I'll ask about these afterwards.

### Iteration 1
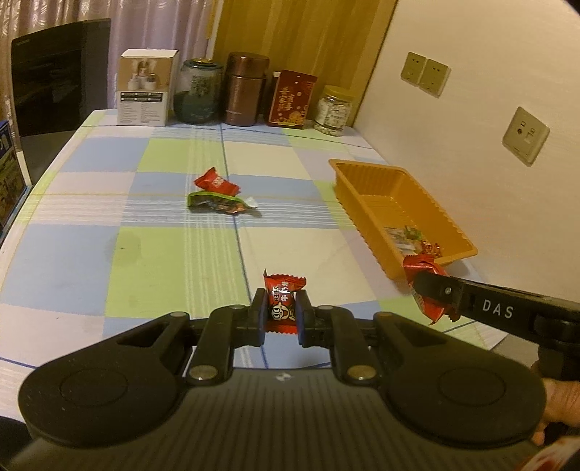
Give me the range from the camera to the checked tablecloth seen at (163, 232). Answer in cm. 36.2 cm
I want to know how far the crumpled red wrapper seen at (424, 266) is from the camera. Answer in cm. 19.6 cm
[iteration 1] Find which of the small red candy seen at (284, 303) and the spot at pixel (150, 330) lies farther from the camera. The small red candy seen at (284, 303)
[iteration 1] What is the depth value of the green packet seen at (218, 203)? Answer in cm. 41.0 cm

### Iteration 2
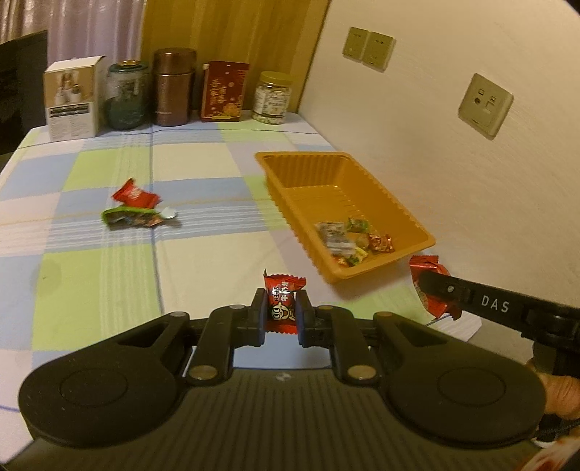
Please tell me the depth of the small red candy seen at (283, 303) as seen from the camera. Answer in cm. 14.1 cm
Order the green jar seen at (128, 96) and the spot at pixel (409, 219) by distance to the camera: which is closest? The spot at pixel (409, 219)
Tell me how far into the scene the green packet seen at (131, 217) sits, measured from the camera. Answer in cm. 34.6 cm
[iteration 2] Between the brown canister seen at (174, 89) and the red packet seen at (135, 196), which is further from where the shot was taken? The brown canister
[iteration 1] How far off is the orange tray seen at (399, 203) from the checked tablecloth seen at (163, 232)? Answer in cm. 48.1 cm
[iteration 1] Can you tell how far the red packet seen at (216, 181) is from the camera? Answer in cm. 43.7 cm
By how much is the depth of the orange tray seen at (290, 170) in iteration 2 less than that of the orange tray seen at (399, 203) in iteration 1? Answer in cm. 7.6 cm
